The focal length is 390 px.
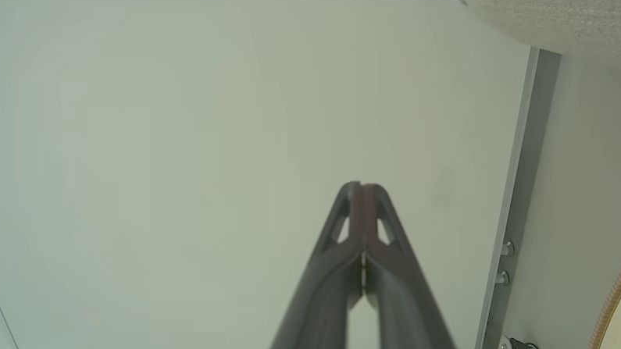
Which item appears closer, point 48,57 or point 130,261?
point 48,57

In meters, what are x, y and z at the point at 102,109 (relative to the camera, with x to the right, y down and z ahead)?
(-0.390, -0.123, 0.753)

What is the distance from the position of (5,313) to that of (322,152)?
842 millimetres

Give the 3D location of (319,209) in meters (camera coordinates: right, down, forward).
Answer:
(0.023, 0.076, 0.828)

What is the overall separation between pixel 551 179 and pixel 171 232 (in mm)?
814

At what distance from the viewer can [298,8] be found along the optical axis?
2.214 ft

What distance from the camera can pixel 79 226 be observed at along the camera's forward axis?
852 mm

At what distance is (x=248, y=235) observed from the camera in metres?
0.859

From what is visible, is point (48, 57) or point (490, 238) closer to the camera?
point (48, 57)

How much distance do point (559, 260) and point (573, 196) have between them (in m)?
0.143

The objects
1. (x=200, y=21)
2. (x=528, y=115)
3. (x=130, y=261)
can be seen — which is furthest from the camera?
(x=130, y=261)

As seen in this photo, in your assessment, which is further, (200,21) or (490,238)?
(490,238)

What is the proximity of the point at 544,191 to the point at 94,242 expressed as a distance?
3.204 ft

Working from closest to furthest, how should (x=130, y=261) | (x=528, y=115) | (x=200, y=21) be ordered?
1. (x=200, y=21)
2. (x=528, y=115)
3. (x=130, y=261)

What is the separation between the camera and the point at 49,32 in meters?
0.700

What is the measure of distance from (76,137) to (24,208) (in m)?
0.211

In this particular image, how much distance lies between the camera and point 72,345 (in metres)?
0.987

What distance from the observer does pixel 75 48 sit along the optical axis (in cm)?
71.0

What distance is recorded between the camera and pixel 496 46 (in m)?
0.688

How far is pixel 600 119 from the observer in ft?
1.983

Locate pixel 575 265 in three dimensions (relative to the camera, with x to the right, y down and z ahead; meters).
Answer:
(0.507, 0.175, 0.684)

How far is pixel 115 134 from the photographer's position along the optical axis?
77.2cm

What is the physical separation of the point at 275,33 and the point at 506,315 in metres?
0.895
